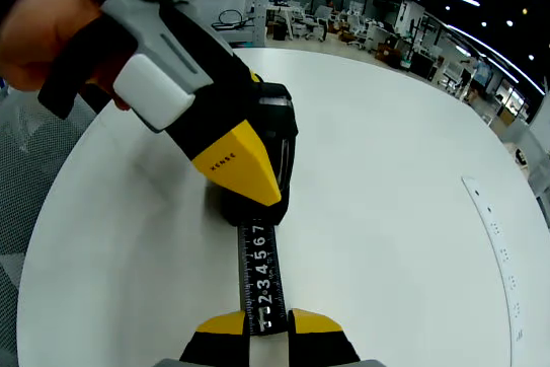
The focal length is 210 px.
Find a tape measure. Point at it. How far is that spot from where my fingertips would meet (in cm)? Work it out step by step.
Where the fingertips would meet: at (279, 307), depth ≈ 12.5 cm
Tape measure: at (262, 296), depth ≈ 11.8 cm
Forward = object depth − fingertip depth = 11.8 − 12.5 = -0.7 cm
Right of the fingertips ≈ -1.0 cm
Down from the fingertips ≈ -1.1 cm
Distance = √(forward² + right² + down²) = √((-0.7)² + (-1.0)² + (-1.1)²) = 1.6 cm
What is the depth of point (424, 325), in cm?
12.2
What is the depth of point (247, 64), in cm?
35.3
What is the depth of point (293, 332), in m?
0.08
